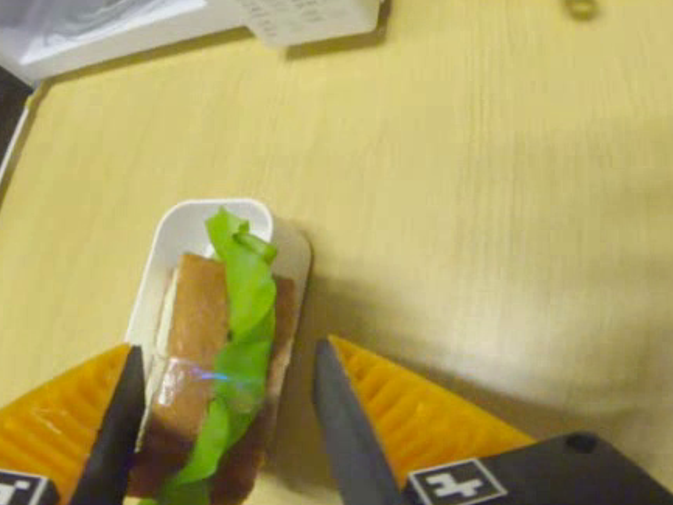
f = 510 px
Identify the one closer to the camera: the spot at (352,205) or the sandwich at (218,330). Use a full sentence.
Between the spot at (352,205) and the sandwich at (218,330), the lens is nearest to the sandwich at (218,330).
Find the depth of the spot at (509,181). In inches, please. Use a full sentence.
The depth at the spot at (509,181) is 9.0 inches.
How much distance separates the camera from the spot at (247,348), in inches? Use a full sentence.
The z-distance from the camera to the spot at (247,348) is 5.1 inches.
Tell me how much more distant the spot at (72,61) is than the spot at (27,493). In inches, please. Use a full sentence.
In this image, the spot at (72,61) is behind the spot at (27,493) by roughly 12.5 inches.
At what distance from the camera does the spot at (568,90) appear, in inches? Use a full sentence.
Looking through the camera, the spot at (568,90) is about 9.0 inches away.
